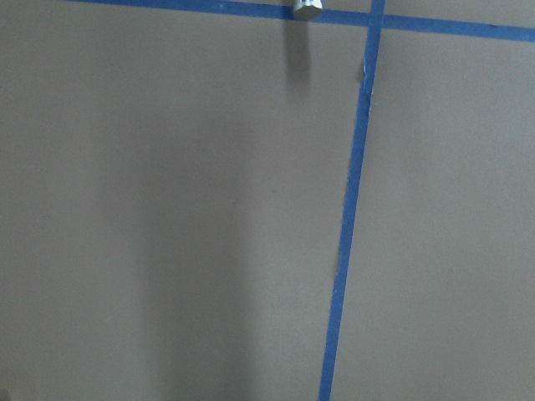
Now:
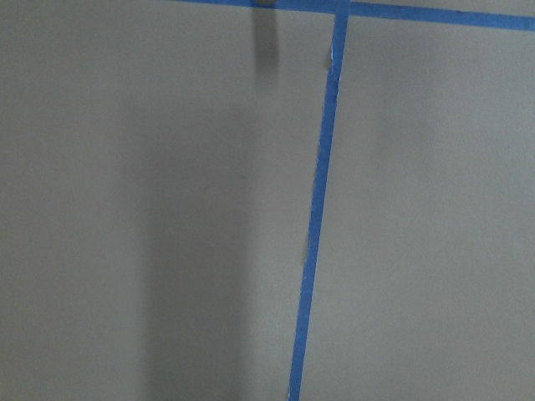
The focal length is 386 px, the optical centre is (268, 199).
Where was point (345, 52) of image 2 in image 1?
[378, 65]
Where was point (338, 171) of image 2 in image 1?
[369, 185]
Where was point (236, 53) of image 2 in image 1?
[266, 65]
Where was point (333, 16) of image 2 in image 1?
[365, 29]
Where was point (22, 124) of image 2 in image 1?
[45, 137]
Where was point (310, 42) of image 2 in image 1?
[342, 54]
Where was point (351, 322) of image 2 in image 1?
[381, 334]
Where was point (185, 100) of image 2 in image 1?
[215, 113]
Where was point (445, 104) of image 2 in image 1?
[478, 117]
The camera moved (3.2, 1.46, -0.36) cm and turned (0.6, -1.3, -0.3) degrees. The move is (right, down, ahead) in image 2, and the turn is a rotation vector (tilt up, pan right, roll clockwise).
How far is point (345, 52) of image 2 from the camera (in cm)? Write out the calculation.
Same point in image 1: (378, 65)
Lens distortion: small
Corrected for the turn = (378, 65) rotated by (-0.6, 1.3, 0.3) degrees = (388, 69)
Disparity in x = 388 − 345 = 43 px
Pixels from centre = 388 − 268 = 120 px
Depth = (focal length × move right − pixels from centre × move ahead) / disparity = (386 × 3.2 − 120 × (-0.36)) / 43 = (1235.2 − (-43.2)) / 43 = 1278.4 / 43 = 29.7 cm
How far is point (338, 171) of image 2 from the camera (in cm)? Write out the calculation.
Same point in image 1: (369, 185)
Lens distortion: small
Corrected for the turn = (369, 185) rotated by (-0.6, 1.3, 0.3) degrees = (378, 190)
Disparity in x = 378 − 338 = 40 px
Pixels from centre = 378 − 268 = 110 px
Depth = (focal length × move right − pixels from centre × move ahead) / disparity = (386 × 3.2 − 110 × (-0.36)) / 40 = (1235.2 − (-39.6)) / 40 = 1274.8 / 40 = 31.9 cm
